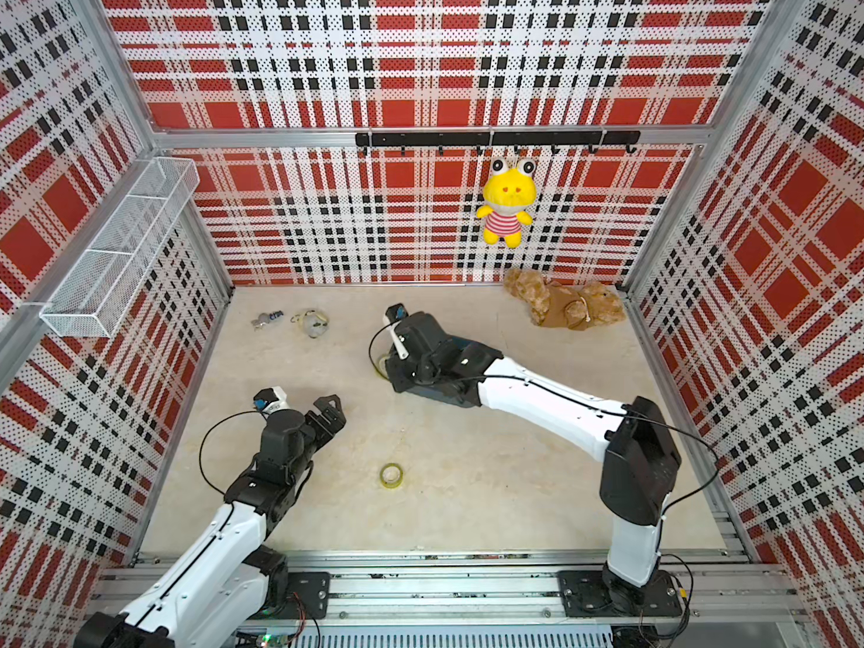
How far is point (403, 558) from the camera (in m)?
0.818
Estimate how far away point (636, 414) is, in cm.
48.9
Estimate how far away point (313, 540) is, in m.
0.823
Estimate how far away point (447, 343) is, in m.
0.653
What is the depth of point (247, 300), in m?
1.229
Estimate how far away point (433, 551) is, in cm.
81.1
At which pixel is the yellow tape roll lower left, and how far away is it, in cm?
(391, 476), 89.0 cm
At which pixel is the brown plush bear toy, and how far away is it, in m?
(548, 305), 1.079 m
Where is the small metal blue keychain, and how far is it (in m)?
(264, 319), 1.145 m
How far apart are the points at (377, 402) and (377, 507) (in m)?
0.230
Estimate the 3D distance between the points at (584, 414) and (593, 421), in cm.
1.3
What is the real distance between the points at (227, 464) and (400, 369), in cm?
31.3
